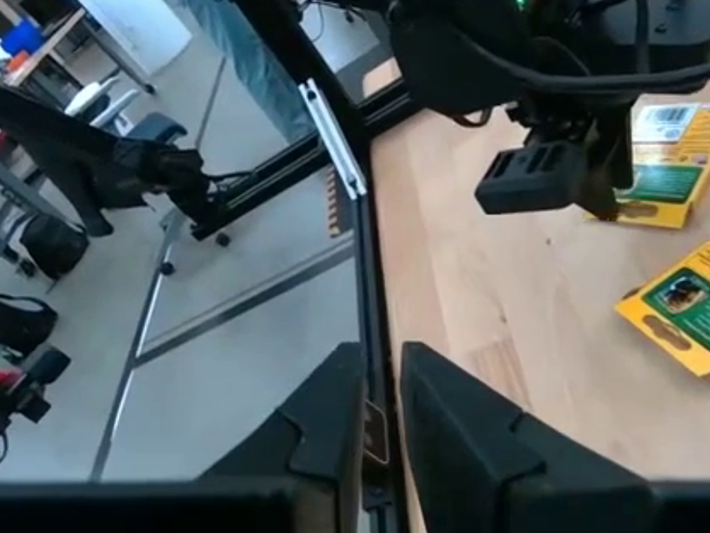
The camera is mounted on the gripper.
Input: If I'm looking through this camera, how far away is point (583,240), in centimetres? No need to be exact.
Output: Maybe 42 cm.
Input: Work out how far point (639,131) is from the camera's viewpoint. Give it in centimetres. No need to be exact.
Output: The depth is 44 cm.
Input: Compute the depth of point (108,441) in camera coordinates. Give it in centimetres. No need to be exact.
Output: It's roughly 215 cm from the lens.
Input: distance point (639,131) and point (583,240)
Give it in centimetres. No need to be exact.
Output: I'd say 10 cm.
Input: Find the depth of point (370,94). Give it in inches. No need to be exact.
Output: Roughly 31 in.
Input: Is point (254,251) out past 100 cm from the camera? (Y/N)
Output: Y.
